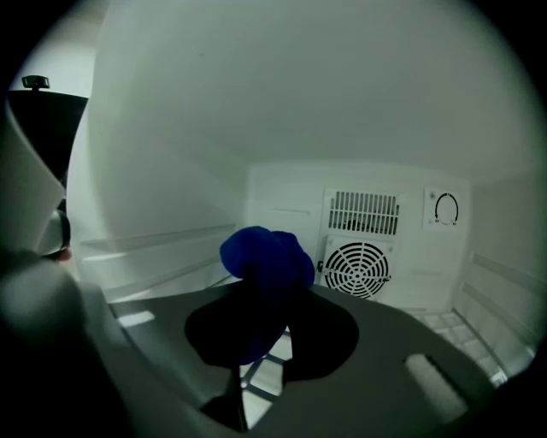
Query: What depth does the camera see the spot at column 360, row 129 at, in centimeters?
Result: about 8.3 cm
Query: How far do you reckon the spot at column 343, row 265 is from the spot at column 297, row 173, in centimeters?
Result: about 13.4 cm
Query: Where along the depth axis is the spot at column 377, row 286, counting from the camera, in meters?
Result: about 0.127 m
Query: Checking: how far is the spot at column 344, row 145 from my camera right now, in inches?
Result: about 4.4 in
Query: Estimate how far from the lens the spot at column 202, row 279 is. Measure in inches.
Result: about 5.6 in
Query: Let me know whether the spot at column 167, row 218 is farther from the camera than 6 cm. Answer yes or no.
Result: yes
